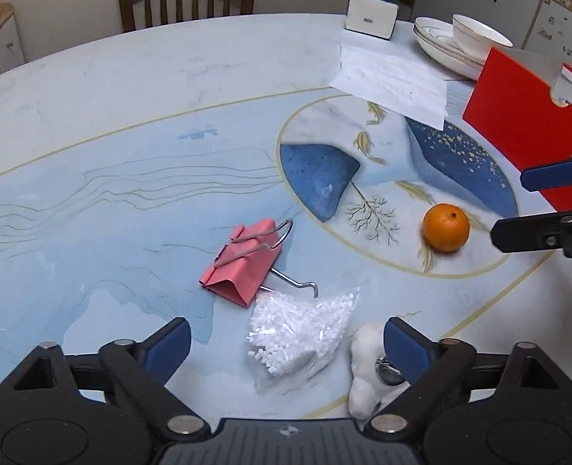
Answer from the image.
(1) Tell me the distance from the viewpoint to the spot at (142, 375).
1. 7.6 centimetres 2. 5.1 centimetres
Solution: 1
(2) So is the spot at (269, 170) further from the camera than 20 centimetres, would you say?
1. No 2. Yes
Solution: 2
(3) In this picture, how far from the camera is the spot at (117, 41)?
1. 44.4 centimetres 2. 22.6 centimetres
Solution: 1
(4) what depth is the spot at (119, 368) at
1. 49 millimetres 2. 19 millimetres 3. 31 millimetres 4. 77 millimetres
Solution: 4
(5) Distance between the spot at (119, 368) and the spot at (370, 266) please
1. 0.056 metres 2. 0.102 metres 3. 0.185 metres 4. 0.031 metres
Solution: 3
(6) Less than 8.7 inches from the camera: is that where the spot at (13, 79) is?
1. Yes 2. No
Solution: 2
